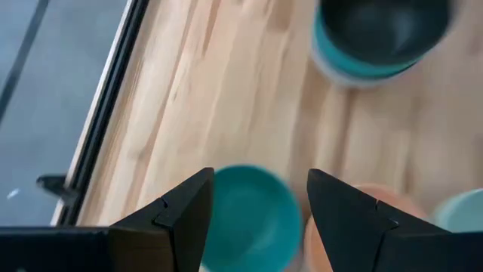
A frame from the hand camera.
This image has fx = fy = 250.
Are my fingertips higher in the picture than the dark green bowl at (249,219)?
Yes.
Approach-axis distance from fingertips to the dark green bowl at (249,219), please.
About 21.0 cm, forward only.
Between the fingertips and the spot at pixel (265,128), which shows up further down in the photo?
In the photo, the fingertips appear further down.
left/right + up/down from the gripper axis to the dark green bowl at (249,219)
Move 0.1 cm to the left and 18.7 cm down.
